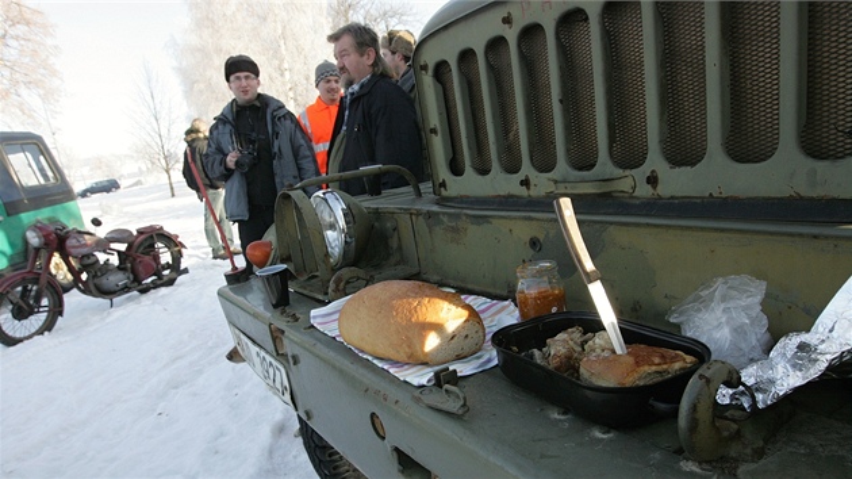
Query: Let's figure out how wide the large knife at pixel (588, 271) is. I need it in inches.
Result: 1.0 in
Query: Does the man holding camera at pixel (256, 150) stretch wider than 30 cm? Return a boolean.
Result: True
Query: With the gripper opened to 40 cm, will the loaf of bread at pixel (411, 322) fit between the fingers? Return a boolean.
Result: True
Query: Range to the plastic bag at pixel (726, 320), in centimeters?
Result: 122.8 cm
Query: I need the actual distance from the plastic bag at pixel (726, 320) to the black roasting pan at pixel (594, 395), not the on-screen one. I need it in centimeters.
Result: 25.5 cm
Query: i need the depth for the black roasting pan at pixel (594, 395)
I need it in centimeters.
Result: 116.7 cm
